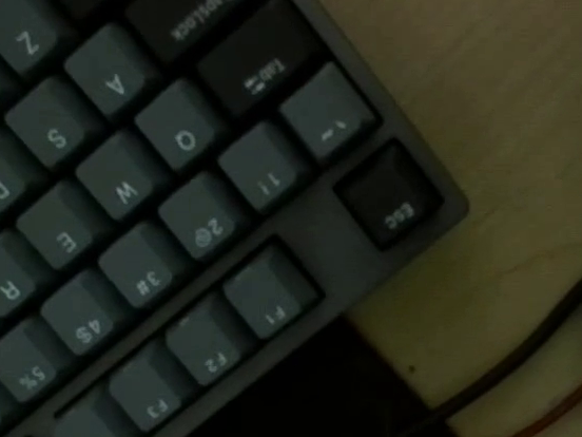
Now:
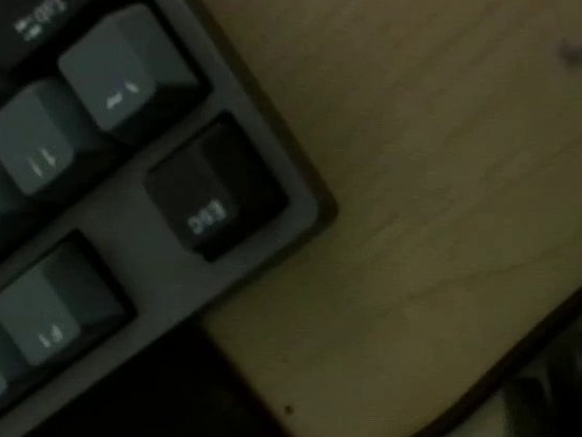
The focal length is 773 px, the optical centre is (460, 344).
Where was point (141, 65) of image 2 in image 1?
[347, 108]
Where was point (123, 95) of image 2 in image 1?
[334, 130]
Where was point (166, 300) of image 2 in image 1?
[345, 284]
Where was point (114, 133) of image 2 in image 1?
[321, 159]
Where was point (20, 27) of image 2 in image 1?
[248, 84]
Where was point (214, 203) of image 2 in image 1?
[405, 204]
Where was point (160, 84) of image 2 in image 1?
[362, 121]
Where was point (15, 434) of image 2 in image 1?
[229, 398]
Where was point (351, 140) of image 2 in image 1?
[460, 153]
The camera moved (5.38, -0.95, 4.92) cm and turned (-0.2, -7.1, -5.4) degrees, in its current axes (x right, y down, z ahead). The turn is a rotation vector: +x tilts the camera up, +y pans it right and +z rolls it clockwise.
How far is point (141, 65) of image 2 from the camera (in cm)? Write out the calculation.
Match in image 1: (347, 108)
Lens distortion: small
Corrected for the turn = (347, 108) rotated by (0.2, 7.1, 5.4) degrees = (466, 102)
Shift in x = 466 - 141 = 325 px
Pixels from centre = 466 - 460 = 6 px
Depth = (focal length · move right - pixels from centre · move ahead) / shift = (773 · 5.38 - 6 · 4.92) / 325 = (4158.74 - 29.52) / 325 = 4129.22 / 325 = 12.7 cm
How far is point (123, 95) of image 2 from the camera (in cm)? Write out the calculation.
Match in image 1: (334, 130)
Lens distortion: small
Corrected for the turn = (334, 130) rotated by (0.2, 7.1, 5.4) degrees = (451, 123)
Shift in x = 451 - 123 = 328 px
Pixels from centre = 451 - 460 = -9 px
Depth = (focal length · move right - pixels from centre · move ahead) / shift = (773 · 5.38 - (-9) · 4.92) / 328 = (4158.74 - (-44.28)) / 328 = 4203.02 / 328 = 12.8 cm
